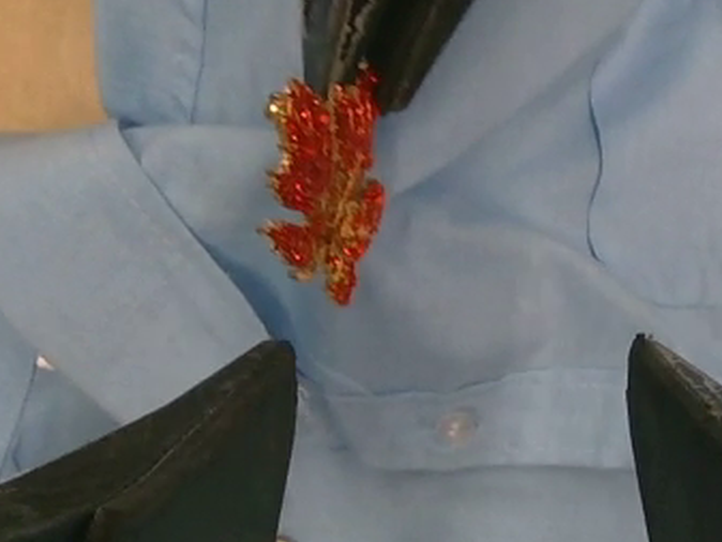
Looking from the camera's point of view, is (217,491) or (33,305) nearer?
(217,491)

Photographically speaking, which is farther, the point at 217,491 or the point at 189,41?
the point at 189,41

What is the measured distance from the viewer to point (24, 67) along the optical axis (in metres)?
0.286

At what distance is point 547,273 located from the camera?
0.276m

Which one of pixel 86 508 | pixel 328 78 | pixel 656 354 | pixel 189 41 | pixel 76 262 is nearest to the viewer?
pixel 86 508

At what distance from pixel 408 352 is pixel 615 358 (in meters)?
0.070

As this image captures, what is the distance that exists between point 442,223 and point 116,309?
0.103 metres

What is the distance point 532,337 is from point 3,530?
0.722 ft

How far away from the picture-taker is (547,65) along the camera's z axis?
0.264 meters

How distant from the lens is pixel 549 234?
27.7 cm

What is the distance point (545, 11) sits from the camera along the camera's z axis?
10.33 inches

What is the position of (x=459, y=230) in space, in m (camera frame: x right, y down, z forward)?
(0.033, -0.013, 0.276)

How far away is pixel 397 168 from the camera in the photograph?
0.263 meters

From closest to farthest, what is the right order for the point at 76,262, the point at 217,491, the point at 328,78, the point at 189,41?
the point at 217,491, the point at 328,78, the point at 76,262, the point at 189,41

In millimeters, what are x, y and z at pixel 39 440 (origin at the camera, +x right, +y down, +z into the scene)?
(-99, 52, 275)

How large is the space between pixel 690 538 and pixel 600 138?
0.646 ft

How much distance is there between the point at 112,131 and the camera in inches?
9.93

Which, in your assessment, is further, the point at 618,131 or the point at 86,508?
the point at 618,131

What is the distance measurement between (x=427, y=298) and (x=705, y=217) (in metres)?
0.101

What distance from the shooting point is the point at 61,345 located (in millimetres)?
253

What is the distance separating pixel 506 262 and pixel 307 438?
3.38 inches

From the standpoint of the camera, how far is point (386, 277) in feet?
0.899

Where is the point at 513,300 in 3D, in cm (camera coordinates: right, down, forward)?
(5.0, 1.0, 27.5)
